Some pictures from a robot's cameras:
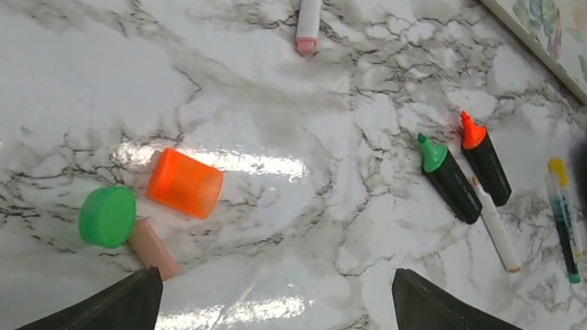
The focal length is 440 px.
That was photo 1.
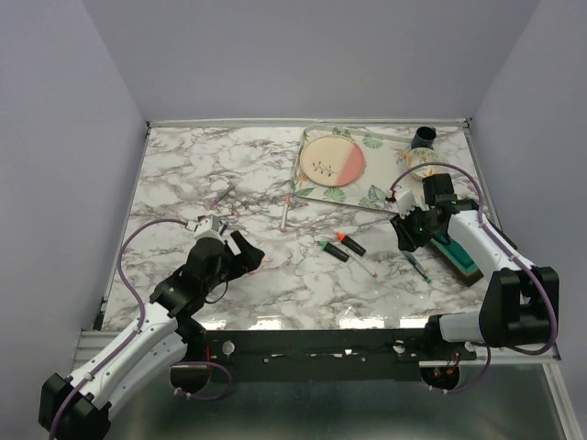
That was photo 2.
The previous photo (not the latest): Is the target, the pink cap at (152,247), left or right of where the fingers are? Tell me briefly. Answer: Looks like left.
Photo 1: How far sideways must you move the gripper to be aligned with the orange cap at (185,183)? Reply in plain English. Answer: 4.6 cm to the left to line up with the orange cap at (185,183).
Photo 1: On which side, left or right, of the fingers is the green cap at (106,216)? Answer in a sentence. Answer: Pretty sure it's left.
